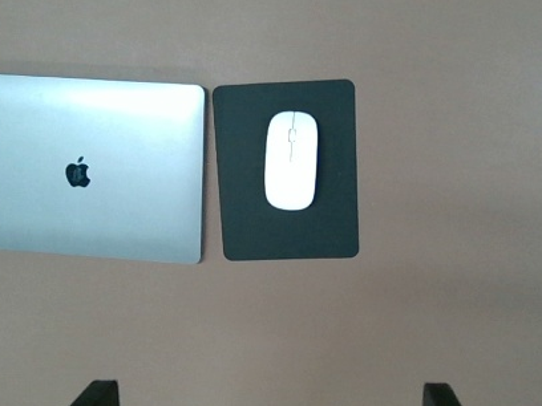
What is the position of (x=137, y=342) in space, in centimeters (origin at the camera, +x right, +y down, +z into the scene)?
(-16.9, 17.8, 65.9)

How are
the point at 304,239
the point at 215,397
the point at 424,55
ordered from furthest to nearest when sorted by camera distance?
the point at 215,397 → the point at 304,239 → the point at 424,55

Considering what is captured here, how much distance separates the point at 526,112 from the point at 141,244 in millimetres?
475

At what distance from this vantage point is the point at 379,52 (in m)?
0.57

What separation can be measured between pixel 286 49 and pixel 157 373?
16.98 inches

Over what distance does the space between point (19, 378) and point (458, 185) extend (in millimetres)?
610

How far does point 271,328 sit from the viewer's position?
2.090 feet

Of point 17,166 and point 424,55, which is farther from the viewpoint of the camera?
point 17,166

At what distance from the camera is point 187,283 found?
64.0 centimetres

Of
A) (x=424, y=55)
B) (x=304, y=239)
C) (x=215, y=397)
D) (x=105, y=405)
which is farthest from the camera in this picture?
(x=215, y=397)

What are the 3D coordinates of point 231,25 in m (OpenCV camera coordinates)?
(-0.044, -0.200, 0.588)

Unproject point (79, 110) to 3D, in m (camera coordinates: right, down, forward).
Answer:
(-0.222, -0.107, 0.613)

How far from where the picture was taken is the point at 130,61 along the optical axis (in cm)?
60.7

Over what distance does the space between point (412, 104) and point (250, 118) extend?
18.6 cm

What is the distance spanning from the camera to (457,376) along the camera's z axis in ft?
2.03

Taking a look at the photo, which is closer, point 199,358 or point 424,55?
point 424,55

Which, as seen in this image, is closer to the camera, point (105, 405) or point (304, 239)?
point (105, 405)

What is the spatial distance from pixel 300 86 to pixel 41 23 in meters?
0.31

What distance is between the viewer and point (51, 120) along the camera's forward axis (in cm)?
61.9

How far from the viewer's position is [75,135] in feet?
2.03

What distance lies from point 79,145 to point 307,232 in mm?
288

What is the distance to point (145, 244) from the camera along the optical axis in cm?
63.0

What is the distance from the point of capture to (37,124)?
2.041ft
